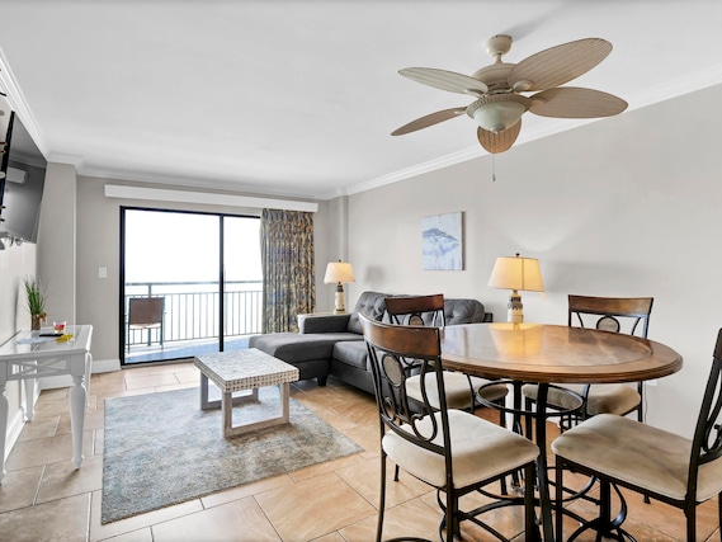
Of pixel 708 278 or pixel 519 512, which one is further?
pixel 708 278

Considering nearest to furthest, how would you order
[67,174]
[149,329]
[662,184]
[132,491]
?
[132,491], [662,184], [67,174], [149,329]

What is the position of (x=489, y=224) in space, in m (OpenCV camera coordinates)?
(1.23, -0.45, 3.97)

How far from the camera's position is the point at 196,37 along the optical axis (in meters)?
2.11

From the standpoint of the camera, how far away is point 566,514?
1.95 m

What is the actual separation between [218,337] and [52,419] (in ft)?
8.61

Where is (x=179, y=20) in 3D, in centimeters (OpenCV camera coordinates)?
(-86, -119, 197)

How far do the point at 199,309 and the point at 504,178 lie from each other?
15.7ft

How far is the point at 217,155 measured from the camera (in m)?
4.30

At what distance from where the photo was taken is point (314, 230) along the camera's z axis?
641 centimetres

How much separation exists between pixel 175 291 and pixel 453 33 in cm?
522

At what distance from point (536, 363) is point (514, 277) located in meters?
1.72

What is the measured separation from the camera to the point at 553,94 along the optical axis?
1823 mm

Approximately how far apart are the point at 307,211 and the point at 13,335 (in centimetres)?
390

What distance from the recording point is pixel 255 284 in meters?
6.47

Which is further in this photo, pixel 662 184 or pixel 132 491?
pixel 662 184

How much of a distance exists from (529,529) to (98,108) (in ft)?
12.1

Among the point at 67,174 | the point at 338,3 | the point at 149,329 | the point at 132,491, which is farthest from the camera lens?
the point at 149,329

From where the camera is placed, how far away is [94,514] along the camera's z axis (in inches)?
82.2

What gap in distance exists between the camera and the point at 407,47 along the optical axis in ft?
7.22

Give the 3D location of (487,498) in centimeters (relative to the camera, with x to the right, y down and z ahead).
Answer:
(69, 123, 224)

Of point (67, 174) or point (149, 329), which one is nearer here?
point (67, 174)

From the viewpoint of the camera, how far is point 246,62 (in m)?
2.37
